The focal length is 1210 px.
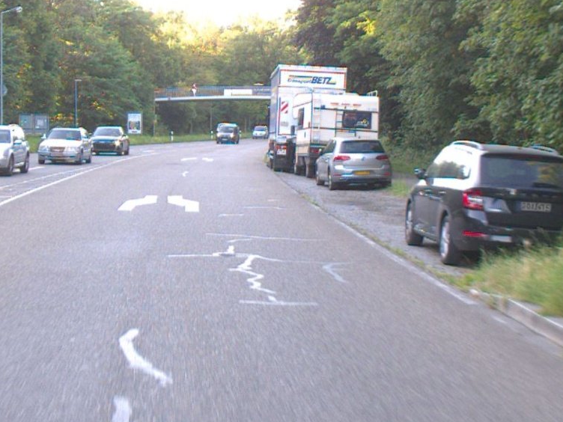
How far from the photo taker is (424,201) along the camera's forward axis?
54.6 ft

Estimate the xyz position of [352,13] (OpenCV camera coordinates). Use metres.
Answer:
(3.30, -8.75, 56.04)

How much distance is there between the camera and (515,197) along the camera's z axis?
1410 centimetres

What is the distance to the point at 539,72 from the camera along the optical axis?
1234 inches

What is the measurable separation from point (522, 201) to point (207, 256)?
12.2ft

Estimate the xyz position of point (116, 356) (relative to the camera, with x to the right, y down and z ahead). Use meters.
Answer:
(-1.11, 0.93, 8.16)

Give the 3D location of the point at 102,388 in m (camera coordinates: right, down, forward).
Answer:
(-1.06, 1.00, 7.19)

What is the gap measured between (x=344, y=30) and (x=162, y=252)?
1896 inches

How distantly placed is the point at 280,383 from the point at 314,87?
32.8m

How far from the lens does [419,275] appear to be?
43.1ft

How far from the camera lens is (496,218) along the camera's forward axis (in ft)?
46.6

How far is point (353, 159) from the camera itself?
1332 inches

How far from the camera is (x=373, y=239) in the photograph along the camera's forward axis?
1744 cm

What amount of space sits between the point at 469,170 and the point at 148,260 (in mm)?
3989

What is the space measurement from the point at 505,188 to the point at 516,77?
19453 millimetres

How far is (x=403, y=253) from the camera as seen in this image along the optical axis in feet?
51.6

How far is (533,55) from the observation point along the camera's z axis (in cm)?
3167
